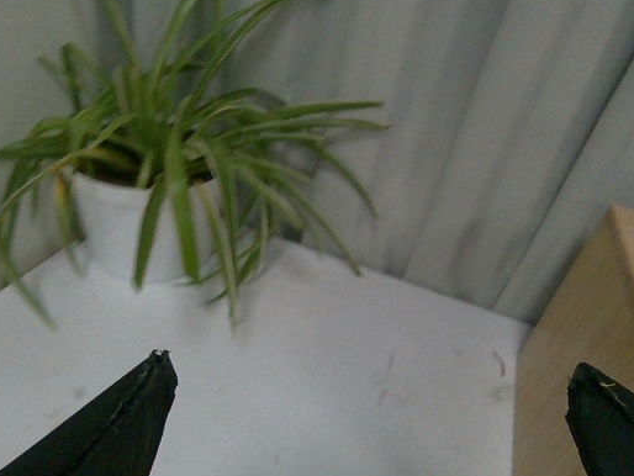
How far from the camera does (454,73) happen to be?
0.491 meters

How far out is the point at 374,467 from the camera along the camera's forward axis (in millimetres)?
415

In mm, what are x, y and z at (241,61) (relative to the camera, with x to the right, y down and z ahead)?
(-85, -197, 555)

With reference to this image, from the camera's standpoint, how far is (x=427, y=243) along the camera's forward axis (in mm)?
599

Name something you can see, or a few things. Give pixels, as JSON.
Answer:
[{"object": "potted plant", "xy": [160, 162]}]

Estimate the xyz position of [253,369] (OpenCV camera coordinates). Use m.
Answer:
(-0.062, 0.129, 0.480)

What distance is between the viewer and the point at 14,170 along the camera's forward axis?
0.464m

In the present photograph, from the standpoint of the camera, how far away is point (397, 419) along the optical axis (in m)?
0.462

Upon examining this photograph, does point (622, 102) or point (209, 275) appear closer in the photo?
point (622, 102)

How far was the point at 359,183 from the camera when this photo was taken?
58.5 centimetres

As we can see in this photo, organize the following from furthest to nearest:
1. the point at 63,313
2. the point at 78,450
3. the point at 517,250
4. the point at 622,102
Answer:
the point at 517,250 → the point at 63,313 → the point at 622,102 → the point at 78,450

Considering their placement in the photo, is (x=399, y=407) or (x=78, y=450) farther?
(x=399, y=407)

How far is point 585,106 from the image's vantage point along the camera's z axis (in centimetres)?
45.8

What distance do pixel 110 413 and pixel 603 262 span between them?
0.420 m

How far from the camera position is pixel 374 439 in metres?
0.439

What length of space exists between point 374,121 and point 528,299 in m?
0.278

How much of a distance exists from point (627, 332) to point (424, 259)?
1.011 feet

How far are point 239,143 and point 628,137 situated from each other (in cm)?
37.5
